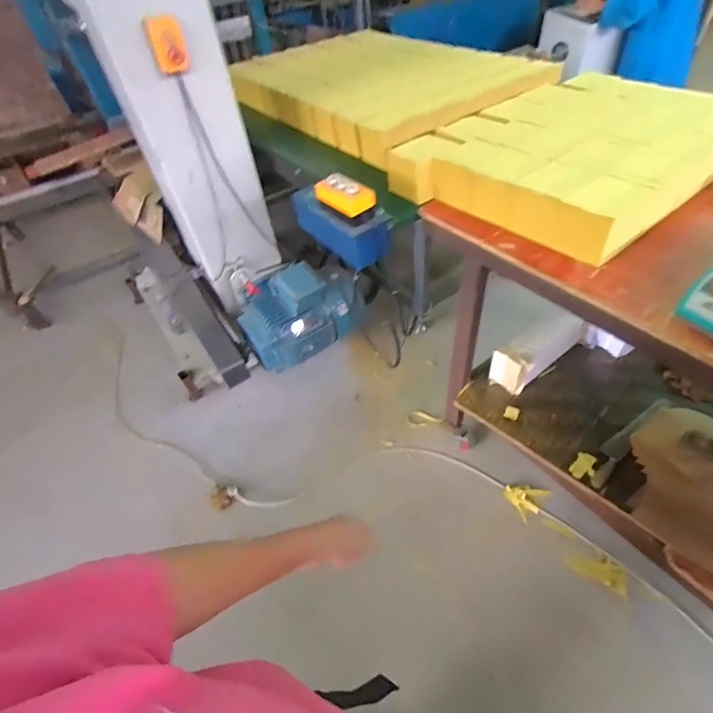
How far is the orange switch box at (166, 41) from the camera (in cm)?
115.6
